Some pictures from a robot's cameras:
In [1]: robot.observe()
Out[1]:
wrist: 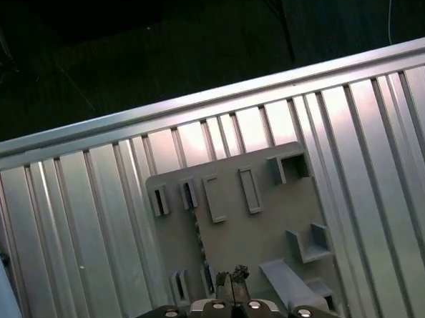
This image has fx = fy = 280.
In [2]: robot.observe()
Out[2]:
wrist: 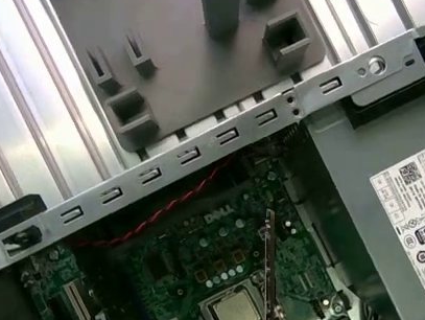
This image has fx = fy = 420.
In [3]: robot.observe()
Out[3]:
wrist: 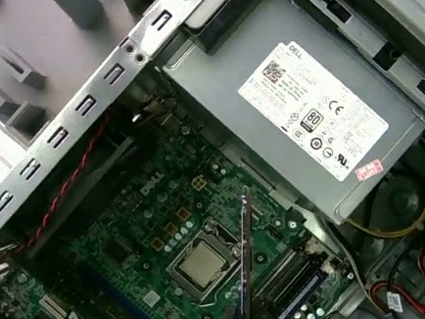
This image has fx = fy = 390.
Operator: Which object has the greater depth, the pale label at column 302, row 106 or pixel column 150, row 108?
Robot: Pixel column 150, row 108
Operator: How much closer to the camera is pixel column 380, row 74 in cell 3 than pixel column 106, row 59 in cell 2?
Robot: 169mm
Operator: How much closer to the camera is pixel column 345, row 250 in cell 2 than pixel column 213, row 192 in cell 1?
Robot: 63mm
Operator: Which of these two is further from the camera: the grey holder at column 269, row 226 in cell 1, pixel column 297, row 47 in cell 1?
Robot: Pixel column 297, row 47 in cell 1
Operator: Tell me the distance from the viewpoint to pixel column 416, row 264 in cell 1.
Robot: 366mm
